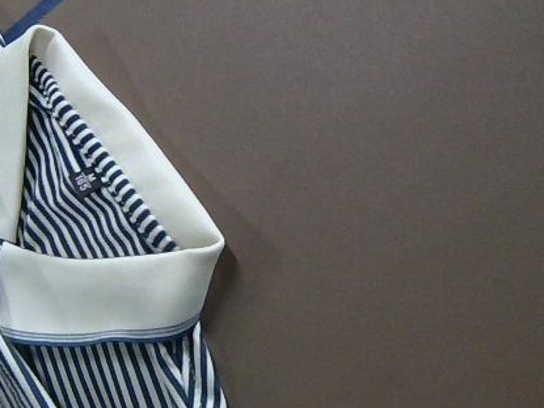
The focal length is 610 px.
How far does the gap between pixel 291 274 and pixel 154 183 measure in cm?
7.8

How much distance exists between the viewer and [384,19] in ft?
0.902

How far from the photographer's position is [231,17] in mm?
300

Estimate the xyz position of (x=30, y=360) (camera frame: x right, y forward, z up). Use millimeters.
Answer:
(-118, 294, -76)

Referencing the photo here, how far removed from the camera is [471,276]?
0.244 meters

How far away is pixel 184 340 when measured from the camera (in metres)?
0.271

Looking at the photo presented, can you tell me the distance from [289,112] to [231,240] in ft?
0.214

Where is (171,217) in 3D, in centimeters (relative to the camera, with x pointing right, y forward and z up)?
(-4.6, 27.8, -0.6)

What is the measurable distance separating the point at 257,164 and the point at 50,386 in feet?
0.477

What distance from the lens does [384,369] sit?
0.248 m

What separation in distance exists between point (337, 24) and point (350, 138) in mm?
56

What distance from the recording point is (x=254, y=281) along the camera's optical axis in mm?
272

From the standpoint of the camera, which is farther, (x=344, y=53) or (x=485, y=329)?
(x=344, y=53)

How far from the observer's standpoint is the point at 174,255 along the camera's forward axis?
0.269m

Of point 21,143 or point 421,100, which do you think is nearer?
point 421,100

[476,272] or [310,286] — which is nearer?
[476,272]

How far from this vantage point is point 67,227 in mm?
304

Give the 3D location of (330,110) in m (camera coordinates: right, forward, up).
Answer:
(0.027, 0.275, 0.042)

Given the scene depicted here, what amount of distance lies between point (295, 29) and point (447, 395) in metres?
0.175

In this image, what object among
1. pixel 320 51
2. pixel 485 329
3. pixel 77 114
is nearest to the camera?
pixel 485 329

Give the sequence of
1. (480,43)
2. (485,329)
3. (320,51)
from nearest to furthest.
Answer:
(485,329) < (480,43) < (320,51)

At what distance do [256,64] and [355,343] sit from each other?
137 mm

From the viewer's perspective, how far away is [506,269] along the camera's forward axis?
240mm
